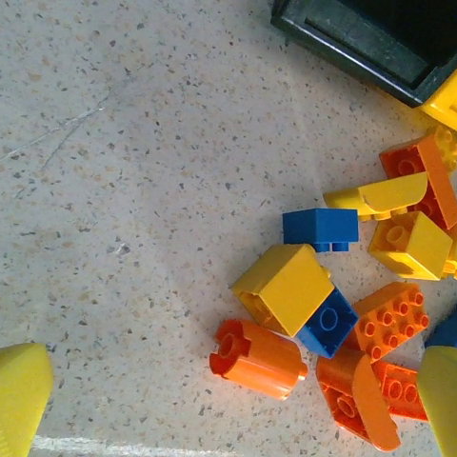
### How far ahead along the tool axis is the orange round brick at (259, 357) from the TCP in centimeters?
6.6

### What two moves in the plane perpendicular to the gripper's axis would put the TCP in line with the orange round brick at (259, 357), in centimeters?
1.3 right; 6.6 down

